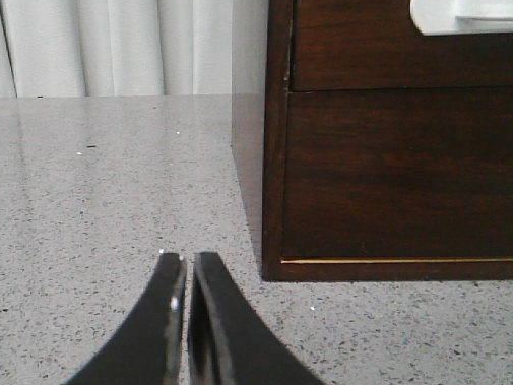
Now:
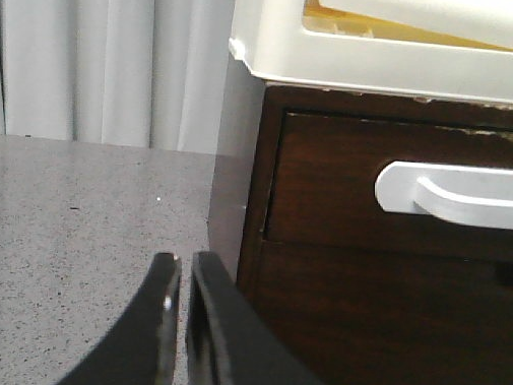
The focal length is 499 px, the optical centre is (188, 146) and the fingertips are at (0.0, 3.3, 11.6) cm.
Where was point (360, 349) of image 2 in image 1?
[409, 209]
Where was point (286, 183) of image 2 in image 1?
[309, 18]
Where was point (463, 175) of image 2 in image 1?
out of view
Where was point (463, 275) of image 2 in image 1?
out of view
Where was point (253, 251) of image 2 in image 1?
[279, 106]
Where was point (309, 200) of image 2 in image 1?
[336, 35]
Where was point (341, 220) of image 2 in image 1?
[375, 55]
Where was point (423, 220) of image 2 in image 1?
[469, 42]
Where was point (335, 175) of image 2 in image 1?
out of view
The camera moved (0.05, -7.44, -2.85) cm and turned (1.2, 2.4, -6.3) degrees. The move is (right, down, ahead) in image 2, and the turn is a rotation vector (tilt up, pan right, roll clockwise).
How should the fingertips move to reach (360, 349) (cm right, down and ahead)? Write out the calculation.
Match in image 1: (409, 209)
Lens distortion: small
Without the rotation = (409, 209) rotated by (-1.2, -2.4, 6.3) degrees = (377, 241)
Shift in y = 241 - 349 = -108 px
Pixels from centre = 241 - 146 = 95 px
Depth = (focal length * move down - pixels from centre * move ahead) / shift = (499 * (-7.44) - 95 * (-2.85)) / (-108) = (-3712.56 - (-270.75)) / (-108) = -3441.81 / (-108) = 31.9 cm
Right of the camera ≈ 10.8 cm
Down from the camera ≈ 12.9 cm
Offset = (right, down, depth) - fingertips = (10.8, 12.9, 31.9) - (0.0, 3.3, 11.6) = (10.8, 9.6, 20.3) cm
Between the fingers? no
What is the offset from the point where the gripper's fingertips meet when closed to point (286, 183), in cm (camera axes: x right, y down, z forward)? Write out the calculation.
Match in image 1: (309, 18)
Lens distortion: small
Without the rotation = (309, 18) rotated by (-1.2, -2.4, 6.3) degrees = (299, 43)
Shift in y = 43 - 183 = -140 px
Pixels from centre = 43 - 146 = -103 px
Depth = (focal length * move down - pixels from centre * move ahead) / shift = (499 * (-7.44) - (-103) * (-2.85)) / (-140) = (-3712.56 - 293.55) / (-140) = -4006.11 / (-140) = 28.6 cm
Right of the camera = (x - centre x) * depth / focal length = (286 - 188) * 28.6 / 499 = 5.6 cm
Down from the camera = (y - centre y) * depth / focal length = (183 - 146) * 28.6 / 499 = 2.1 cm
Offset = (right, down, depth) - fingertips = (5.6, 2.1, 28.6) - (0.0, 3.3, 11.6) = (5.6, -1.2, 17.0) cm
Between the fingers? no
